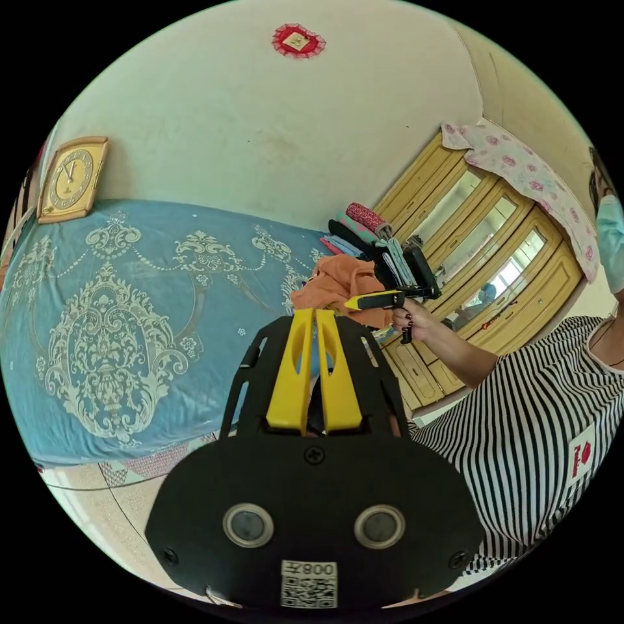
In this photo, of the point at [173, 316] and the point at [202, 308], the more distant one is the point at [202, 308].
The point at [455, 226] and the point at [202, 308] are 200.5 cm apart.
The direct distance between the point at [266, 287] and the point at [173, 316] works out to 39.6 cm.
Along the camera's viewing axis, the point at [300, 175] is 105.3 cm out.
